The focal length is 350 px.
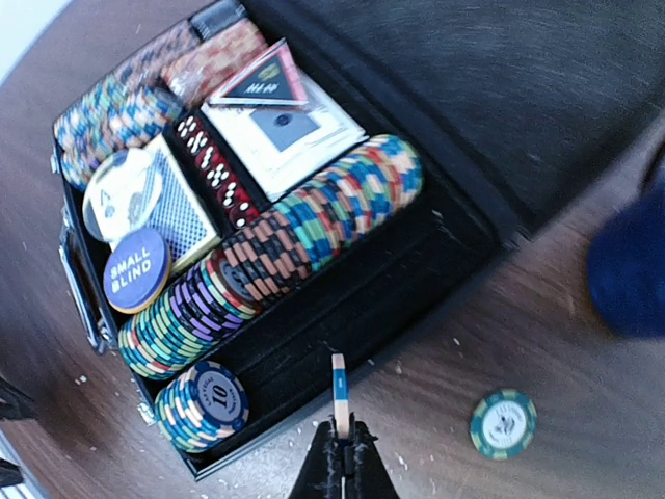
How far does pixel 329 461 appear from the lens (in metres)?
0.069

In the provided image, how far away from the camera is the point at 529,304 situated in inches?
7.20

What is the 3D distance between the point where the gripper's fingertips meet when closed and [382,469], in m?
0.028

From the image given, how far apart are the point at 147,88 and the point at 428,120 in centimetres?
18.5

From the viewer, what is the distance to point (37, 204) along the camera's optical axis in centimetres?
23.9

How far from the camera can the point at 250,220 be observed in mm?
188

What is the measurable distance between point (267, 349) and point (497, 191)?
145mm

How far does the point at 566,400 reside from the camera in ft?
0.539

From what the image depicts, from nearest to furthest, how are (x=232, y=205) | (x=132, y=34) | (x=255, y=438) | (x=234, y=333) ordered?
(x=255, y=438) < (x=234, y=333) < (x=232, y=205) < (x=132, y=34)

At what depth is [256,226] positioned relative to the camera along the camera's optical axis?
16.5cm

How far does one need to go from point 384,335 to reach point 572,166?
0.122 metres

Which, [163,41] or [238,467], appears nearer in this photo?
[238,467]

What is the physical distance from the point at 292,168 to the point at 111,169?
0.416 feet

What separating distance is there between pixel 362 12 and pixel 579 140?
142 mm

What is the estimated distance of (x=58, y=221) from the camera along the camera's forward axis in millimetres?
231

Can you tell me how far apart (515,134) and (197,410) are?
7.78 inches

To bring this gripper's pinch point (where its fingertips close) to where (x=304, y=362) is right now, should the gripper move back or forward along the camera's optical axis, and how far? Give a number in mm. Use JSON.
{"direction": "forward", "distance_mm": 87}

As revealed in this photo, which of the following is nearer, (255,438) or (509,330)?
(255,438)

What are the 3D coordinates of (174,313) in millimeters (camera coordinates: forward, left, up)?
(156, 79, -32)

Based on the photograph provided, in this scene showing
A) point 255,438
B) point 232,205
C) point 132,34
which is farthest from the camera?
point 132,34

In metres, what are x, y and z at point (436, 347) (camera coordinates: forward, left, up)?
(0.182, -0.054, -0.055)

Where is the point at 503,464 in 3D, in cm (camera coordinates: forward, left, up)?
(15.9, -9.4, -12.3)

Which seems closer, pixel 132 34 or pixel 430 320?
pixel 430 320

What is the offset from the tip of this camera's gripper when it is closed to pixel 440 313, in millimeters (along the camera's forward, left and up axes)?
(64, -45, 24)

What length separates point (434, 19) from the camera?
0.148m

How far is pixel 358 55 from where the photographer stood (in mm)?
193

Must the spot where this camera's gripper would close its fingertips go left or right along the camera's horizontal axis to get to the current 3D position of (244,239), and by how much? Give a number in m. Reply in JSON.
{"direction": "left", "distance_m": 0.045}
